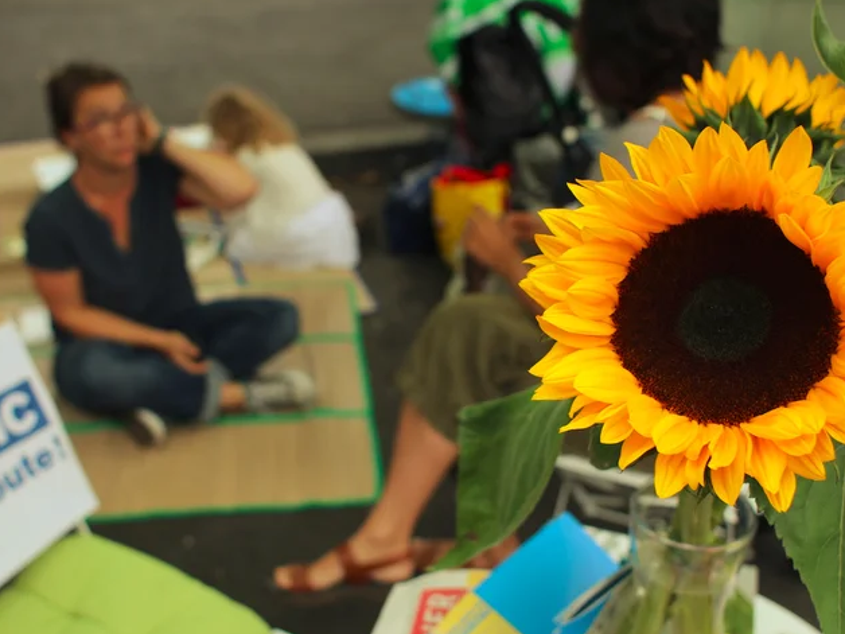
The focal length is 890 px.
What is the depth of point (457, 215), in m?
2.662
